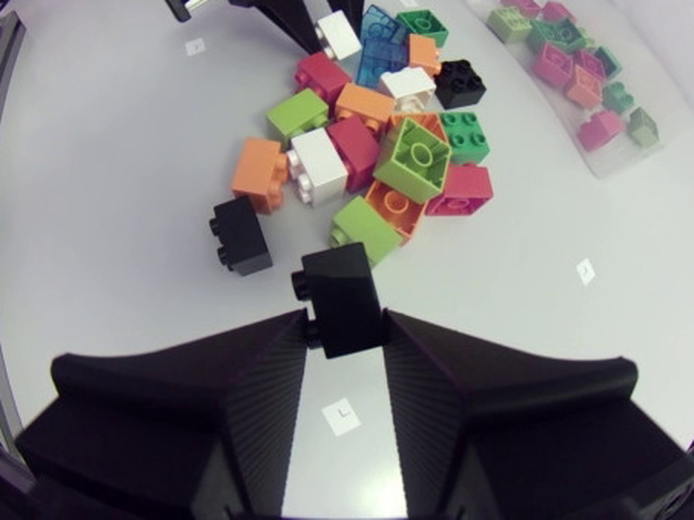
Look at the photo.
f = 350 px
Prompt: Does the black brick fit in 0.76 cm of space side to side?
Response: Nope.

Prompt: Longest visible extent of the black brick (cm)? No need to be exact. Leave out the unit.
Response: 3

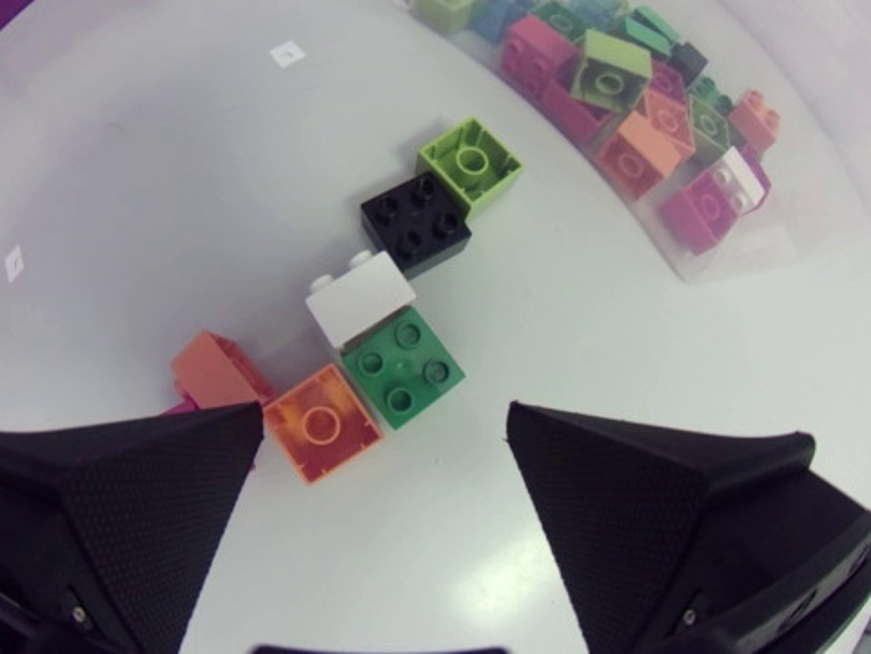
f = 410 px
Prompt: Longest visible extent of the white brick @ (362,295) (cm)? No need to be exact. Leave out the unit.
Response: 3

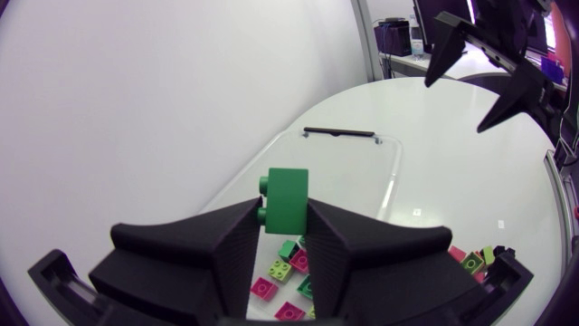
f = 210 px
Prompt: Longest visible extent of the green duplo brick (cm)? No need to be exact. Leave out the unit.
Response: 3

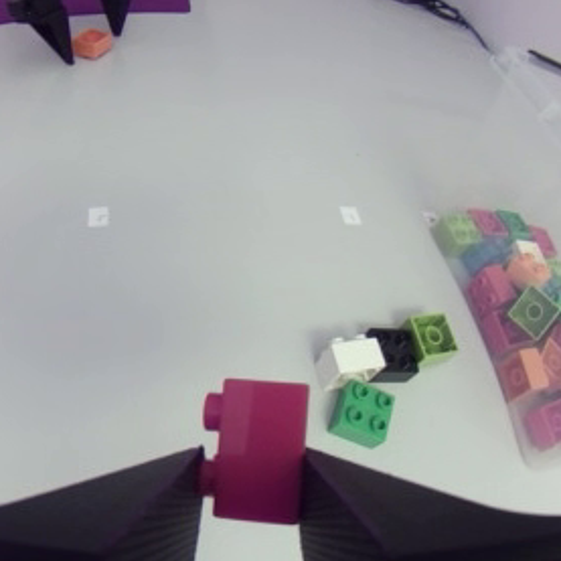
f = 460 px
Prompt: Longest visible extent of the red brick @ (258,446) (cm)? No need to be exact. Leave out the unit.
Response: 3

